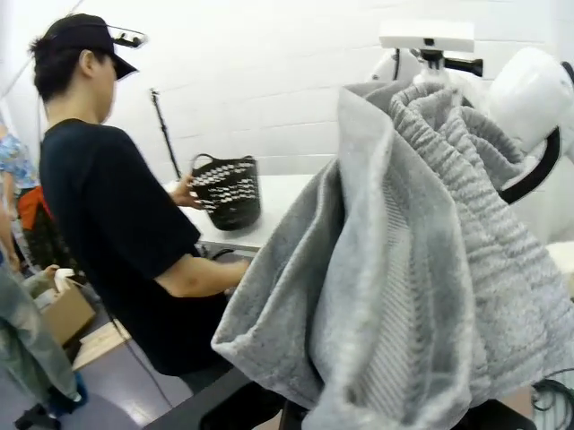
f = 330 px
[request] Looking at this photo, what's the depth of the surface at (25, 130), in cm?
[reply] 316.5 cm
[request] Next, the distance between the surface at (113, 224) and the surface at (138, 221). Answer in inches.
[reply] 1.8 in
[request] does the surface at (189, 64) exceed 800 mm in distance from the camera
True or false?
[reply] True
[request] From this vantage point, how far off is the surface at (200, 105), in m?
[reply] 1.982 m
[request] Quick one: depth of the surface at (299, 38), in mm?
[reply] 1517 mm
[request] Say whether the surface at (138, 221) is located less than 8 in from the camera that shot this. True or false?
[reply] False
